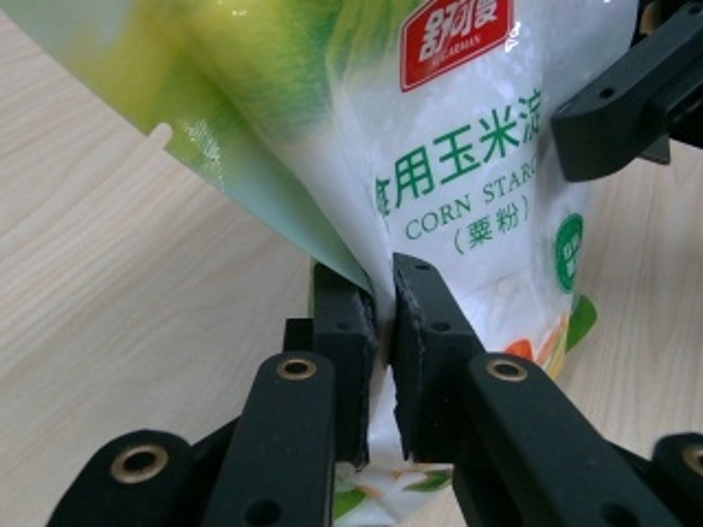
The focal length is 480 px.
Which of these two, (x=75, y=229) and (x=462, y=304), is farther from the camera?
(x=75, y=229)

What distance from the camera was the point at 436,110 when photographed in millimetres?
88

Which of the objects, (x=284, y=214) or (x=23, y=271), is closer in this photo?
(x=284, y=214)

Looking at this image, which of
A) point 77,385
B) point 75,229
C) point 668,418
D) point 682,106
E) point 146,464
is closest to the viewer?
point 146,464

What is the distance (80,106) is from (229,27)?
0.921 ft

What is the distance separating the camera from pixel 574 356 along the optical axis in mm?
211

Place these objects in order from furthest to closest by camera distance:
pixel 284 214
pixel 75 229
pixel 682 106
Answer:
pixel 75 229
pixel 682 106
pixel 284 214

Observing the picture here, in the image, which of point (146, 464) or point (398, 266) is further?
point (398, 266)

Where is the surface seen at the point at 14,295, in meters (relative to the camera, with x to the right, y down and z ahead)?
(-0.145, 0.014, 0.197)

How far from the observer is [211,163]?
2.68 inches

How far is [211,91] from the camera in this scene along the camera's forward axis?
0.065m

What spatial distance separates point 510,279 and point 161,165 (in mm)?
209

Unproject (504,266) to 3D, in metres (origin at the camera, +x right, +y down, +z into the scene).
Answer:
(0.037, 0.001, 0.117)

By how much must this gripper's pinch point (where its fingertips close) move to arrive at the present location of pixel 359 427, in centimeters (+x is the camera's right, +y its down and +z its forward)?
(-0.3, 2.0, -3.4)

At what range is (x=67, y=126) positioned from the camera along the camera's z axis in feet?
0.898

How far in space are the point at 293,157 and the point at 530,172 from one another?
0.184 feet

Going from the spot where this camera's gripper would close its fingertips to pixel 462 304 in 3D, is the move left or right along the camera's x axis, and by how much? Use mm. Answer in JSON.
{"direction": "right", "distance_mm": 22}

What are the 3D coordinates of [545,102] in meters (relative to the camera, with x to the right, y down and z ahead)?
(0.041, -0.035, 0.104)

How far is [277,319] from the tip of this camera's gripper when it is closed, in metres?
0.099

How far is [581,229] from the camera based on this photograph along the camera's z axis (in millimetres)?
145

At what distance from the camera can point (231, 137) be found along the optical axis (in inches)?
2.69

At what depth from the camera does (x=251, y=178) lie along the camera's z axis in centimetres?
7.2

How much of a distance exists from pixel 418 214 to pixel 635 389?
0.164m

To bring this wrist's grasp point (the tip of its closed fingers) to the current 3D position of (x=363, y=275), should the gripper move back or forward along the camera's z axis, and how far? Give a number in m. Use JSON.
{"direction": "back", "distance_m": 0.024}

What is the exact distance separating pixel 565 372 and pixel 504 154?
0.140 m

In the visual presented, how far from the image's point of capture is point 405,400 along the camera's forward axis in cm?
8.1
